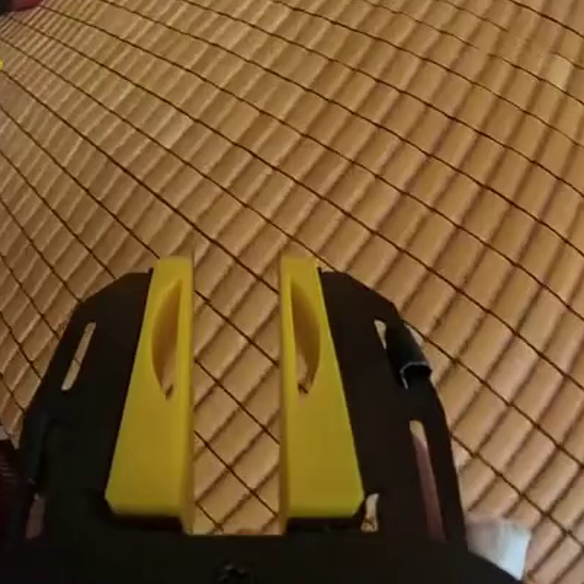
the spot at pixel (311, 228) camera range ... 11.1 inches
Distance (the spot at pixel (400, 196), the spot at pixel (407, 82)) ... 3.9 inches
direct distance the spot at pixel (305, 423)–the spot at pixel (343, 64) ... 12.4 inches
